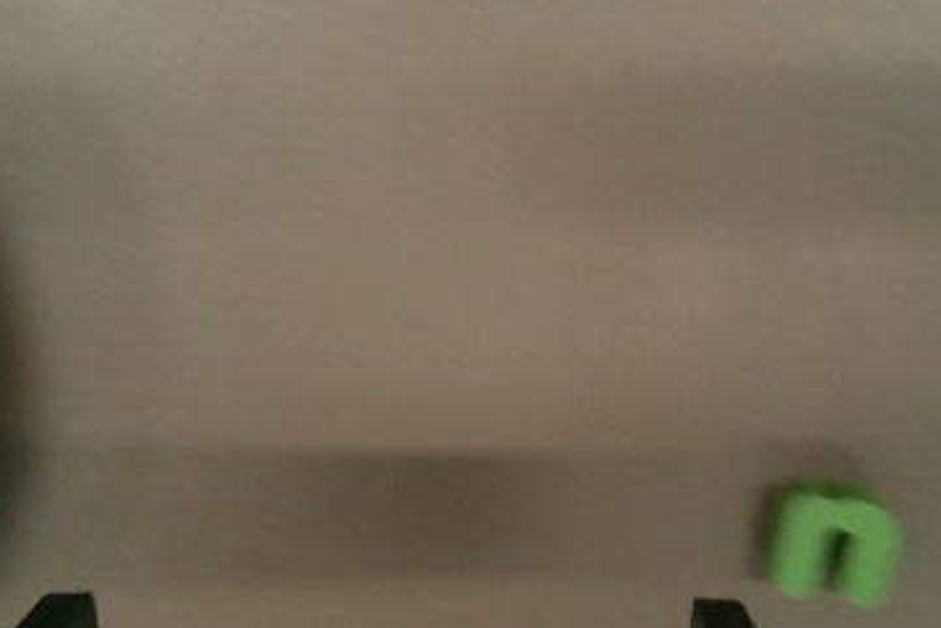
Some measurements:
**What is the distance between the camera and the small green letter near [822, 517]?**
Approx. 21.0 cm.

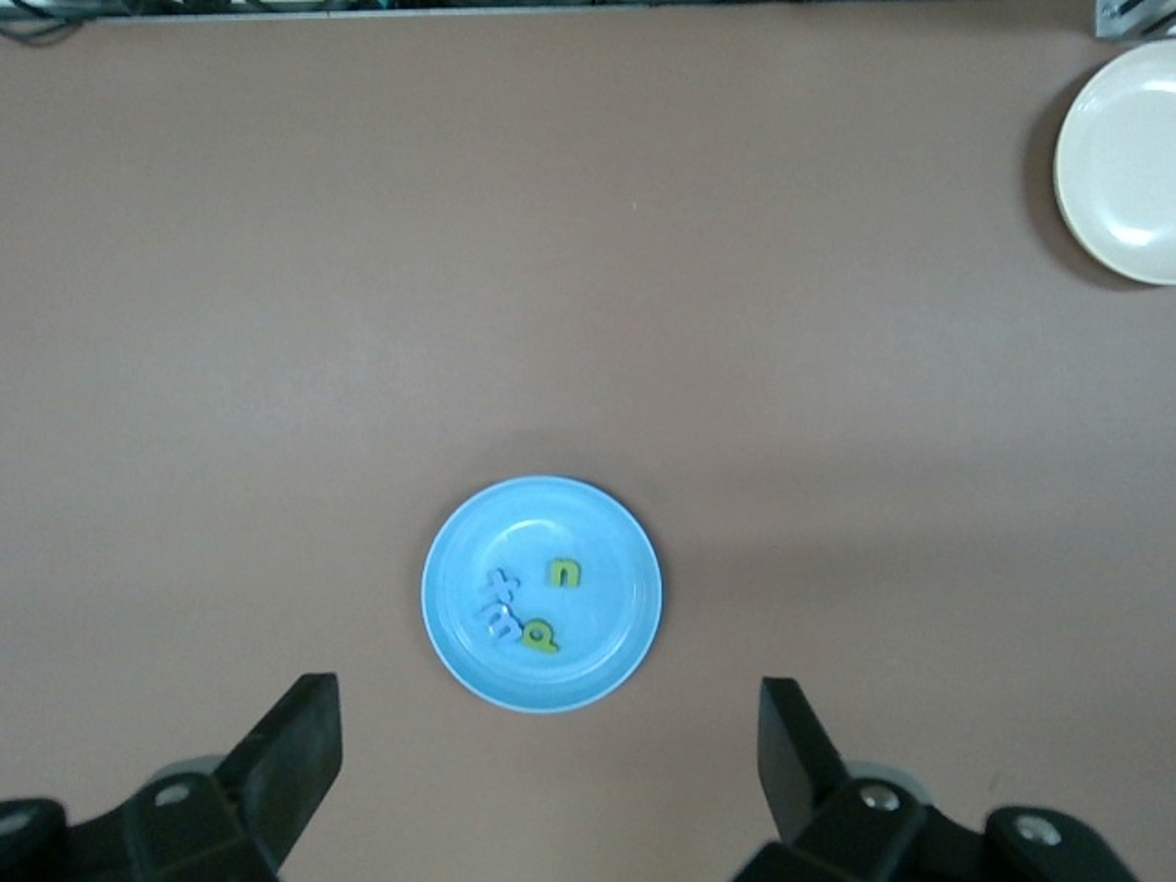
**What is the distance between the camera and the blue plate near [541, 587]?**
Approx. 61.0 cm.

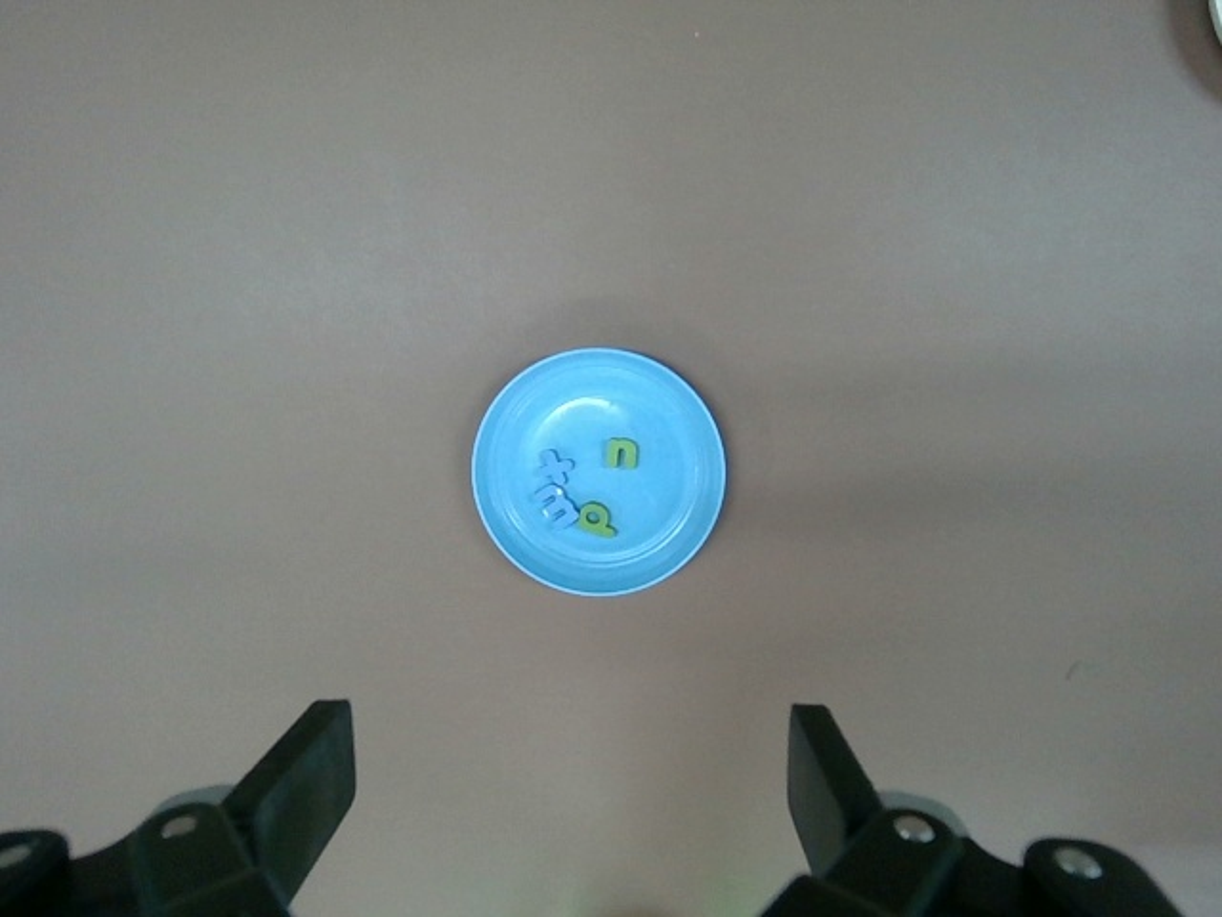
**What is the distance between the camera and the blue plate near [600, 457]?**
Approx. 59.9 cm.

